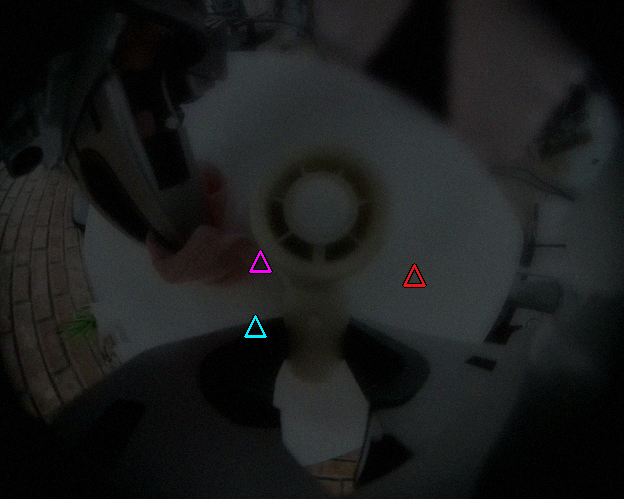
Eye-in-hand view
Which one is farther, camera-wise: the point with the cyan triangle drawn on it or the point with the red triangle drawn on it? the point with the red triangle drawn on it
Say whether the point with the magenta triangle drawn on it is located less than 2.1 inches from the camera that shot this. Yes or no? no
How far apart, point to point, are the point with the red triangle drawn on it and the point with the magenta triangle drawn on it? about 4.9 inches
